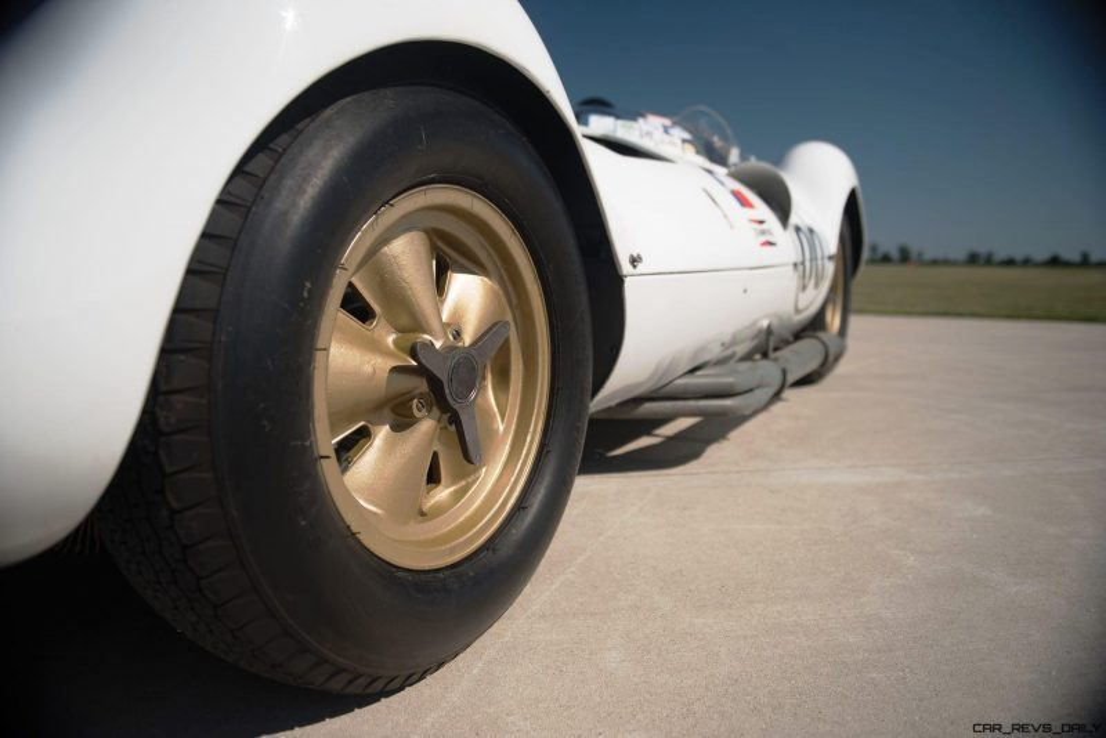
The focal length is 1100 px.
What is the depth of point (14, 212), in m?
0.887
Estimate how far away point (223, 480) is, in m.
0.977
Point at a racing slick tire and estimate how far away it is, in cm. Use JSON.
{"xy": [362, 397], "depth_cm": 119.9}
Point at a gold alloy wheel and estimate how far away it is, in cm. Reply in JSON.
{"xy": [441, 401], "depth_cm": 127.6}
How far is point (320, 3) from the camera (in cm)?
103.1
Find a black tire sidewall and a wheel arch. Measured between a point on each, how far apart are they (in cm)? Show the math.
Black tire sidewall: at (282, 377), depth ≈ 101.2 cm
Wheel arch: at (521, 115), depth ≈ 138.4 cm
Gap across the image ≈ 38.7 cm
Depth gap = 138.4 - 101.2 = 37.2 cm
Straight-line distance = √(gap across the image² + depth gap²) = √(38.7² + 37.2²) = 53.7 cm
